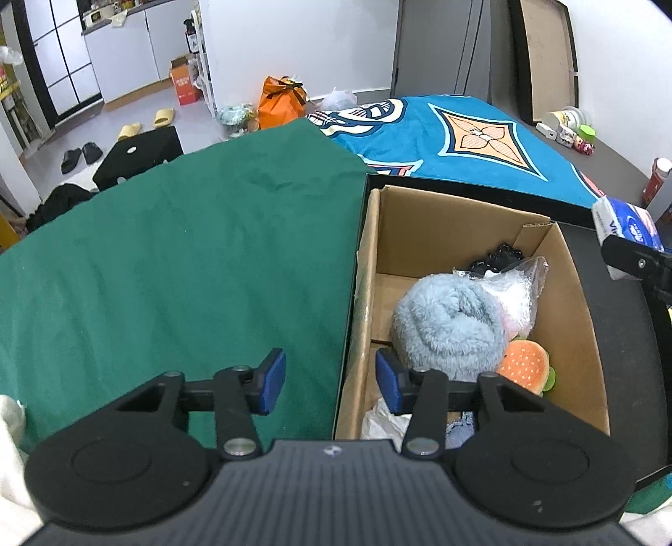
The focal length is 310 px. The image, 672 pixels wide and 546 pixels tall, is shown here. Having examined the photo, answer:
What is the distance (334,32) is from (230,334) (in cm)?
146.3

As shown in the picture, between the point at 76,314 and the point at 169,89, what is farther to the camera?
the point at 169,89

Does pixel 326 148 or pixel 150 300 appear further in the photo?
pixel 326 148

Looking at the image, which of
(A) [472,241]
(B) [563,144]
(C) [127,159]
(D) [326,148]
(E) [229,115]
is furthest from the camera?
(E) [229,115]

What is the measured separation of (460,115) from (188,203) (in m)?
0.492

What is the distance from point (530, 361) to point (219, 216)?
34.3 centimetres

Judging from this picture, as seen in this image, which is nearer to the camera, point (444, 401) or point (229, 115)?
point (444, 401)

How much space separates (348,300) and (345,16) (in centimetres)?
145.2

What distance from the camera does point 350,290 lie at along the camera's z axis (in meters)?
0.286

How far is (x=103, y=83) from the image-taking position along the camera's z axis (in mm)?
1494

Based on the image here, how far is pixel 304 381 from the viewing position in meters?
0.236

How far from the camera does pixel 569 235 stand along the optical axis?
1.040 ft

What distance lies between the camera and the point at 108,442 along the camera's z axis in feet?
0.163

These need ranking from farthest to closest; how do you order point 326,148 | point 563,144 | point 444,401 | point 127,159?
point 127,159, point 563,144, point 326,148, point 444,401

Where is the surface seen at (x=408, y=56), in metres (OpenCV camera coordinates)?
(0.387, -1.122, 1.243)

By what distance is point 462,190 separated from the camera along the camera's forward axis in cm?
33.1

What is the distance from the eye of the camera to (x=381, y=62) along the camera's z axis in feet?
4.328

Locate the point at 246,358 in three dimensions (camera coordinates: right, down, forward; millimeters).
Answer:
(-70, 65, 248)

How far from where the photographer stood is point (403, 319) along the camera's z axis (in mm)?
192

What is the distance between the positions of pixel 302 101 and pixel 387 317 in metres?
1.168

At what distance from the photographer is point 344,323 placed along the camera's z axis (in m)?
0.267

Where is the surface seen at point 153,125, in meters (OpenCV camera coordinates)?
(-0.983, -0.859, 1.380)

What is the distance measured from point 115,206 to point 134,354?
243mm
